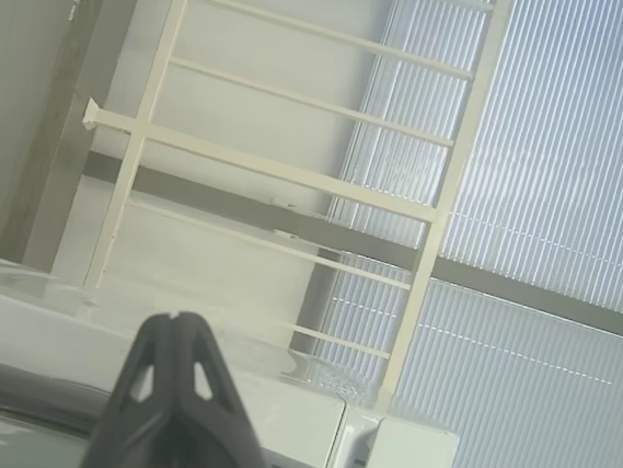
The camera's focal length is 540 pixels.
Q1. Distance of the spot at pixel <570, 227> from the lens?
[A] 449 centimeters
[B] 802 centimeters
[C] 251 centimeters
[D] 140 centimeters
A1. [D] 140 centimeters

Q2. Estimate the distance from the camera to the spot at pixel <483, 360>.
[A] 63 centimeters
[B] 133 centimeters
[C] 14 centimeters
[D] 30 centimeters
A2. [B] 133 centimeters

Q3. How far off is the spot at pixel <535, 109> from whoever took this picture?
[A] 139 centimeters
[B] 80 centimeters
[C] 46 centimeters
[D] 27 centimeters
A3. [A] 139 centimeters

Q4. The spot at pixel <506, 429> and the spot at pixel <570, 227>: distance?
[A] 49 centimeters
[B] 84 centimeters
A4. [A] 49 centimeters

Q5. Give me the depth of the spot at pixel <349, 78>.
[A] 207 centimeters
[B] 125 centimeters
[C] 345 centimeters
[D] 75 centimeters
A5. [B] 125 centimeters

